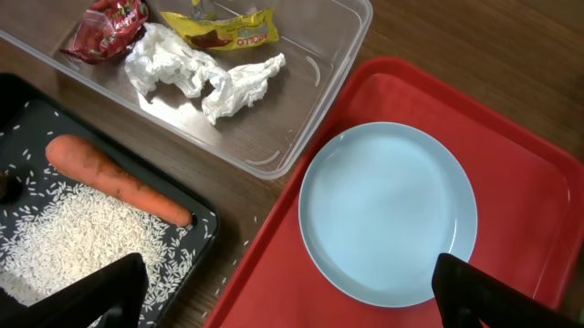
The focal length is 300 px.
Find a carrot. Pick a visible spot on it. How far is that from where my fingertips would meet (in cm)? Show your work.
Where the fingertips would meet: at (289, 269), depth ≈ 9.5 cm
Carrot: at (114, 178), depth ≈ 28.1 cm
Forward = object depth - fingertip depth = 28.1 - 9.5 = 18.6 cm
Right of the fingertips ≈ -16.9 cm
Down from the fingertips ≈ -2.1 cm
Straight-line distance = √(forward² + right² + down²) = √(18.6² + (-16.9)² + (-2.1)²) = 25.2 cm
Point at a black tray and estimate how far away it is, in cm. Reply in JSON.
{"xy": [205, 223], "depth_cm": 30.3}
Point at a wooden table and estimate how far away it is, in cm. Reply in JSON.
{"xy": [242, 251], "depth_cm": 30.3}
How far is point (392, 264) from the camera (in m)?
0.305
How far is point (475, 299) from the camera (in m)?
0.074
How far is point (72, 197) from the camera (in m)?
0.298
